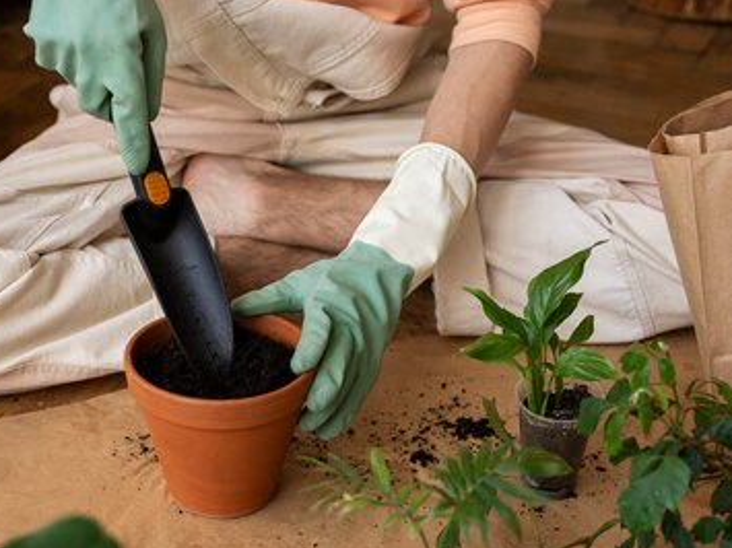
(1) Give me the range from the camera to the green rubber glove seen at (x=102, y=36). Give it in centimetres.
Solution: 136
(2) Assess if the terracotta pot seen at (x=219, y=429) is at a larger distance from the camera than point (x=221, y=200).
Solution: no
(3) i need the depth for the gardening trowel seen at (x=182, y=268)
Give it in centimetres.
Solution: 138
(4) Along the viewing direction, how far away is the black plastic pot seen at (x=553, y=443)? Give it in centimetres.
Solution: 140
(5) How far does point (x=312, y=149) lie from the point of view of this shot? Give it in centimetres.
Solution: 164
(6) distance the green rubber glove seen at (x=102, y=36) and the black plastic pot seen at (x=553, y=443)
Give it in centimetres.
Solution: 42
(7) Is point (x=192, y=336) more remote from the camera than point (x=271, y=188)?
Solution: no
